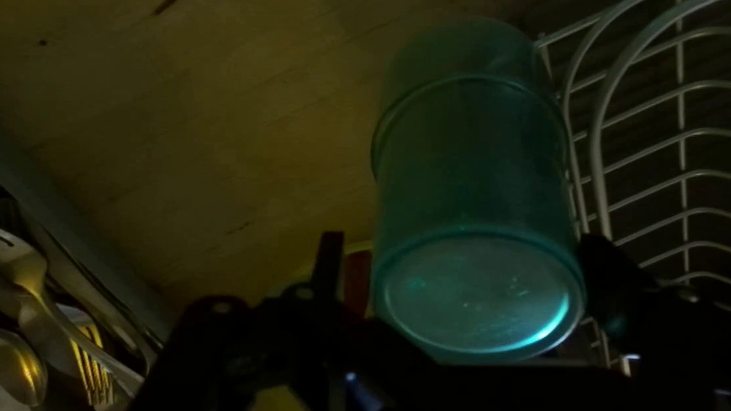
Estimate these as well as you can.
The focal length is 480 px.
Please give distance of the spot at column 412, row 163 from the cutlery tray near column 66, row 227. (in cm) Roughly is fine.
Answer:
19cm
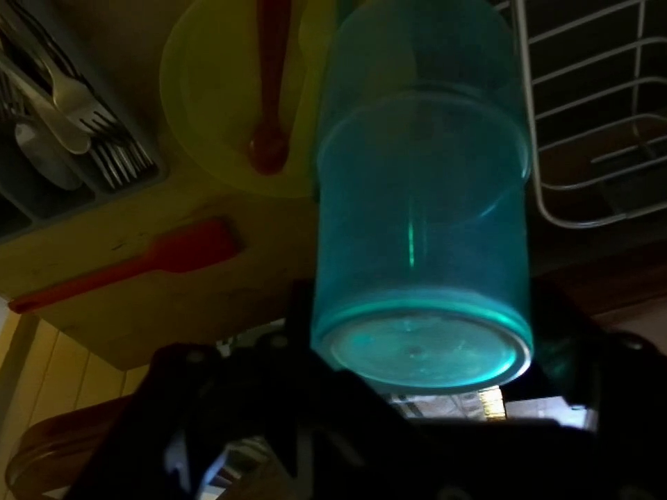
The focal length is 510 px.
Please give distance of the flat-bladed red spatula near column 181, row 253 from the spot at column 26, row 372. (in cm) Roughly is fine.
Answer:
53cm
